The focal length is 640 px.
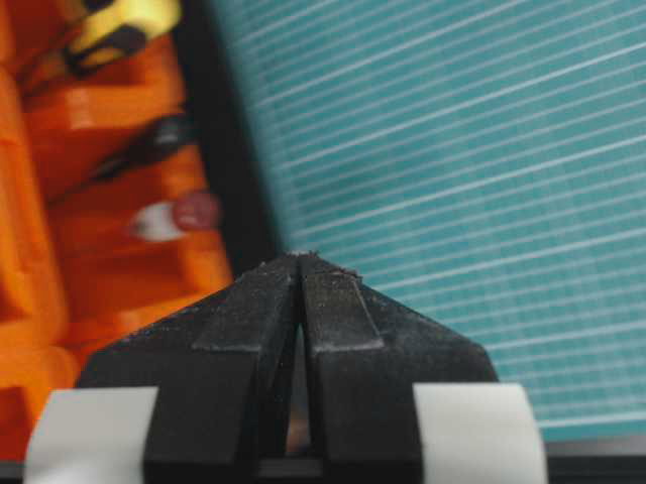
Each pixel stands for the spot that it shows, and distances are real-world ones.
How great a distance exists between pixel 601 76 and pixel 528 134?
0.170 ft

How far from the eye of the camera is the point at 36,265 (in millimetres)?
274

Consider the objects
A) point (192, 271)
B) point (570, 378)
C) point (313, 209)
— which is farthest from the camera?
point (313, 209)

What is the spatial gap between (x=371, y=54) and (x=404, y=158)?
0.076m

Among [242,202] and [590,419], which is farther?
[242,202]

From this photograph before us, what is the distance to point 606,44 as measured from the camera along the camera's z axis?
14.71 inches

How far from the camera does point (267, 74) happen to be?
0.475m

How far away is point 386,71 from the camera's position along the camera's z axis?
0.434 m

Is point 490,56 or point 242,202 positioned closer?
point 490,56

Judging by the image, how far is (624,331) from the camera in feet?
1.212

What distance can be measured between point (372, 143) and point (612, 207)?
15.6 cm

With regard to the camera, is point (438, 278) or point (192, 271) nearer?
point (192, 271)

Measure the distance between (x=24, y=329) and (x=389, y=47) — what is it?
292 mm

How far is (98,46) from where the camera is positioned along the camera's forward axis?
12.53 inches

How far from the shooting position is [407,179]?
428mm

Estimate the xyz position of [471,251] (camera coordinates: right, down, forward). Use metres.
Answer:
(0.102, 0.009, 0.409)

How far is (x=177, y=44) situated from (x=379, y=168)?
0.663 ft

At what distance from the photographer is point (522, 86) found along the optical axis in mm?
395

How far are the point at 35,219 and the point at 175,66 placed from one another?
272 mm

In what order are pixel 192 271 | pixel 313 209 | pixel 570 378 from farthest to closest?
pixel 313 209 → pixel 570 378 → pixel 192 271

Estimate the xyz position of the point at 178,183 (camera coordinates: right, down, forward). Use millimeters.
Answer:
(-67, -28, 323)

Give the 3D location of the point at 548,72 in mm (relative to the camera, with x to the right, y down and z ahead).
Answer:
(144, -101, 388)

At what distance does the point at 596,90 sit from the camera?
1.233ft
